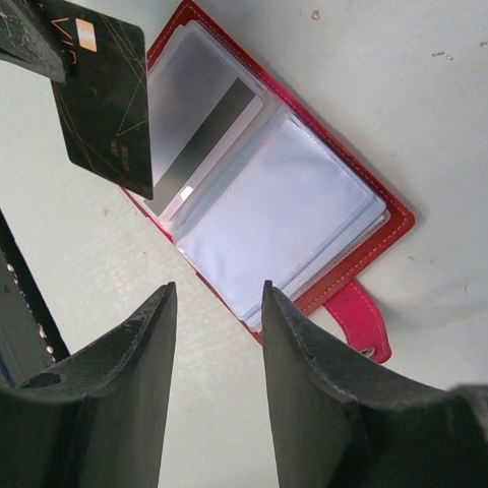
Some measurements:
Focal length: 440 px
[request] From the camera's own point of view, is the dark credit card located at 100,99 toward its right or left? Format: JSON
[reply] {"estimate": "left"}
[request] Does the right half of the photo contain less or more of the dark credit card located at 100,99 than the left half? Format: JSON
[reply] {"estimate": "less"}
